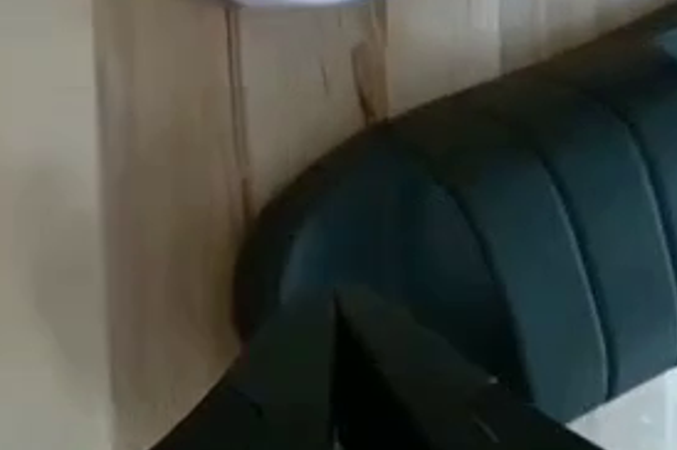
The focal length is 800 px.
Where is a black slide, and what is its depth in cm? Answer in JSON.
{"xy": [537, 208], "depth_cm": 19.9}
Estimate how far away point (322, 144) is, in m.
0.231
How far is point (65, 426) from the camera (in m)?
0.204
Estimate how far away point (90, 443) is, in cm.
20.8
